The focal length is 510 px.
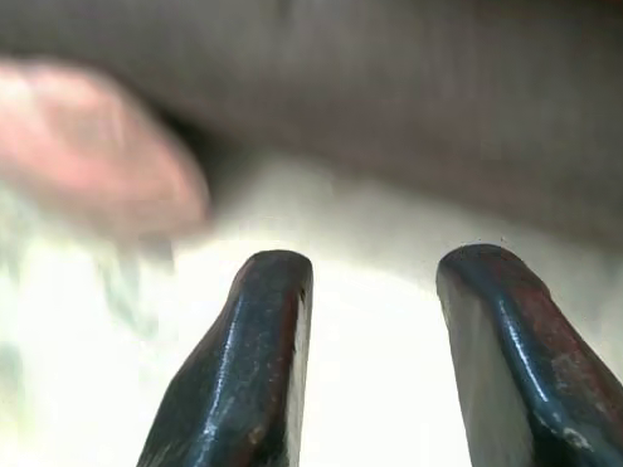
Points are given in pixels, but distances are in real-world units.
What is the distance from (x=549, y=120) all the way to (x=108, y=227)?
2.171ft

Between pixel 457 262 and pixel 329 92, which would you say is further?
pixel 329 92

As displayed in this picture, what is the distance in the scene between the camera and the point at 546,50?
324 millimetres

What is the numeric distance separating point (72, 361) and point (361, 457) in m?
0.511

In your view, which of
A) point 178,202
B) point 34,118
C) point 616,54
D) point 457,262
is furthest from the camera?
point 178,202

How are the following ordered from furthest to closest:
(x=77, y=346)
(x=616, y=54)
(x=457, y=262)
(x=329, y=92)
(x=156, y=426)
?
(x=77, y=346) → (x=329, y=92) → (x=616, y=54) → (x=457, y=262) → (x=156, y=426)

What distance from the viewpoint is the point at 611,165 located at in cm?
34.6

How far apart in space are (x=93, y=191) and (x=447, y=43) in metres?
0.519

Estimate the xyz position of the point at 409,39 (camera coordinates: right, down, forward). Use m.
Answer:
(0.072, -0.141, 0.370)

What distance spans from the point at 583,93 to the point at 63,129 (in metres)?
0.552

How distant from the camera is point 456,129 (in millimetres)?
393

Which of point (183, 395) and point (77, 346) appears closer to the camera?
point (183, 395)

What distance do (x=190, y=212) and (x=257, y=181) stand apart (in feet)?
0.455

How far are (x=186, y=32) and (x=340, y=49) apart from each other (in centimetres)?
16.0

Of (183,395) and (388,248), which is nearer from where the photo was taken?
(183,395)

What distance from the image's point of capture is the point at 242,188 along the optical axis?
0.869 m

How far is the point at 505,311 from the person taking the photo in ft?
0.227

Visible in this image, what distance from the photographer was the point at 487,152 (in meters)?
0.398

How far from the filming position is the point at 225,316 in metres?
0.072

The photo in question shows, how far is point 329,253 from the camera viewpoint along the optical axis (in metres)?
0.789

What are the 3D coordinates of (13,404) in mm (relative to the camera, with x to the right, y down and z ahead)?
(-498, 287, 879)

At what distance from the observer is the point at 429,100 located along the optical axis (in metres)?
0.385

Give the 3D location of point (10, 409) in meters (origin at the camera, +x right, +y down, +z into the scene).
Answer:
(-0.501, 0.294, 0.878)
